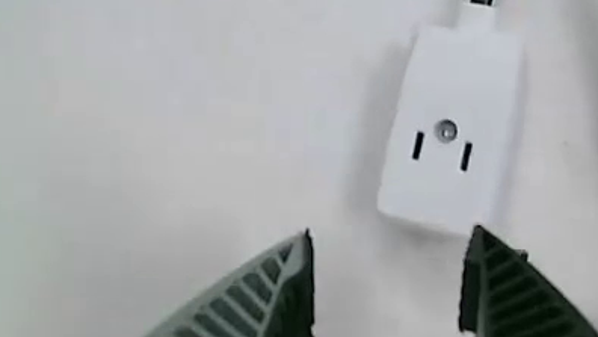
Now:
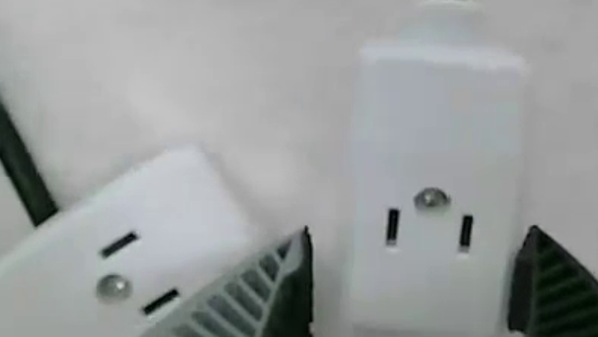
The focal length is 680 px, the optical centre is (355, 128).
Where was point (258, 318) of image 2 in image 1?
on the gripper
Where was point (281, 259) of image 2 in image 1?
on the gripper
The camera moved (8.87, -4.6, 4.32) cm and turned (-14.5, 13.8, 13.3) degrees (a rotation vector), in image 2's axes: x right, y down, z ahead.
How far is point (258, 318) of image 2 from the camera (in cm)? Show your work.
In image 1: it moves with the camera, so can't triangulate
Depth: about 10.7 cm
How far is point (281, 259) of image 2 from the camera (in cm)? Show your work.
In image 1: it moves with the camera, so can't triangulate
Depth: about 12.2 cm
